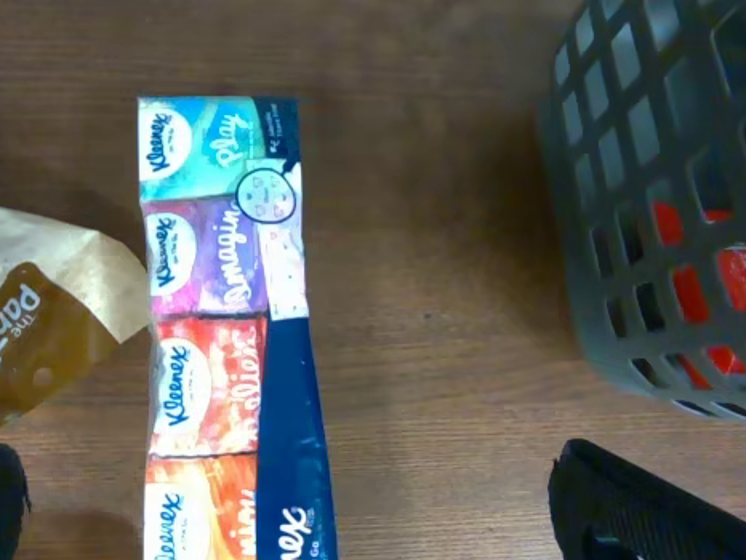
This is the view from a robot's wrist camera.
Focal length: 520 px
Which side should I shove the crinkled packet at (240, 512) from, left or right, so it slides out of the frame across the more distant side edge?
Answer:
left
In photo terms, if a rope tied to the crinkled packet at (240, 512) is pulled leftwards, does the crinkled packet at (240, 512) move away from the centre or toward the centre?
Answer:
away from the centre
